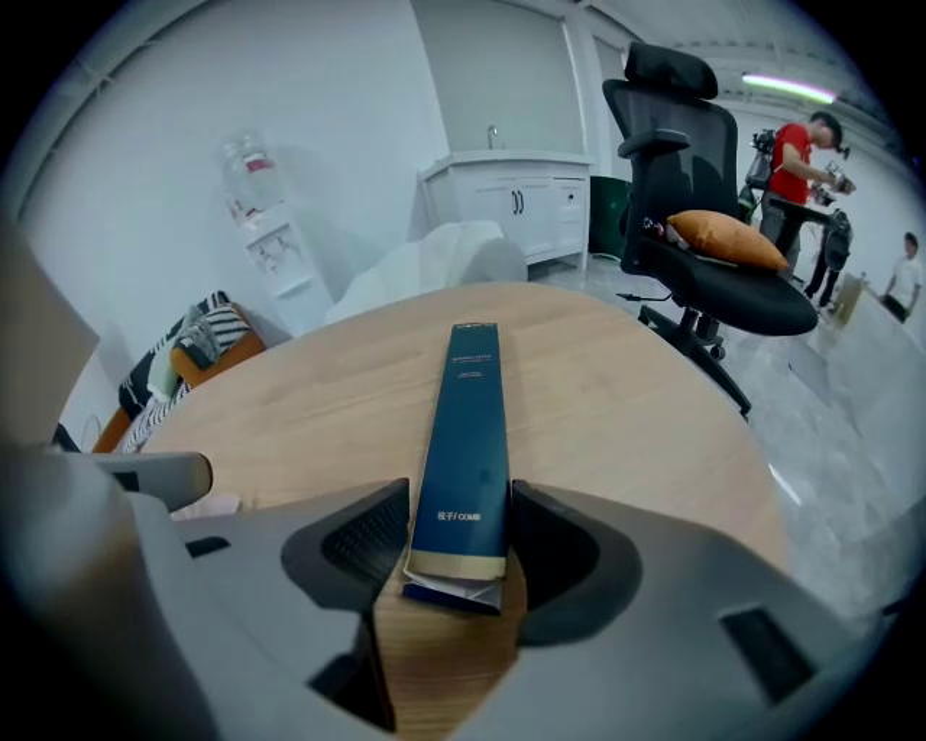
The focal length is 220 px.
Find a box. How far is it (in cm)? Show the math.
Position in the image: (463, 450)
Opposite edges: (427, 449), (506, 452)
Size in pixels = √((506 - 427)² + (452 - 449)²) = 79 px
True size ≈ 3.9 cm
Distance from the camera = focal length · true size / size in pixels = 220 · 3.9 / 79 = 10.9 cm
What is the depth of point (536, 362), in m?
0.170
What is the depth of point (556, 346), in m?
0.179
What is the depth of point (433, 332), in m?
0.232
